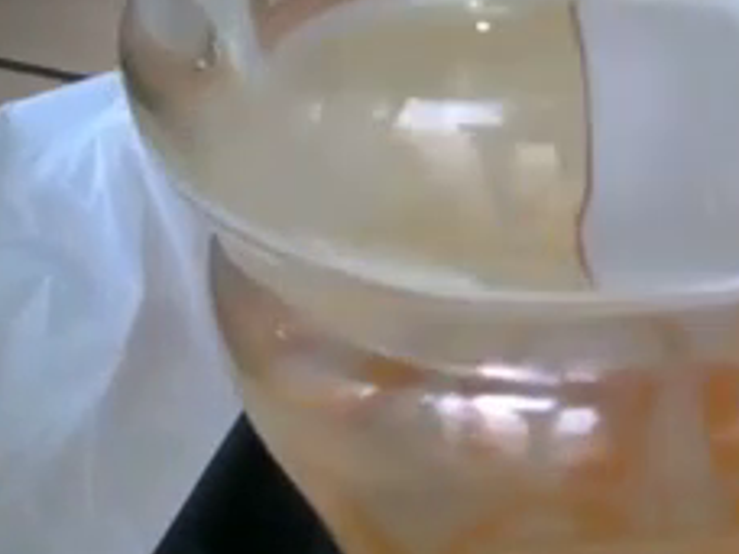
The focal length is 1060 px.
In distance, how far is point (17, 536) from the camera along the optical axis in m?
0.157

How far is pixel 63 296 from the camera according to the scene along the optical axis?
153 mm

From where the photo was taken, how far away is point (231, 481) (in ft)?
0.306

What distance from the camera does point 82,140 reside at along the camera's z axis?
0.151 meters

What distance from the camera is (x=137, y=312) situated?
16.0 centimetres

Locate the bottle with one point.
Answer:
(630, 325)

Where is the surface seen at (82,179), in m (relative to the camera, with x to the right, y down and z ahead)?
(-0.037, -0.013, 0.151)

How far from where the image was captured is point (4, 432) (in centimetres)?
15.3

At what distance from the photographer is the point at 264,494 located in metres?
0.093

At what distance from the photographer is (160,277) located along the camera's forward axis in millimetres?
162

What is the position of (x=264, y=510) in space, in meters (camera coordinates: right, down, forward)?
(-0.008, 0.020, 0.093)
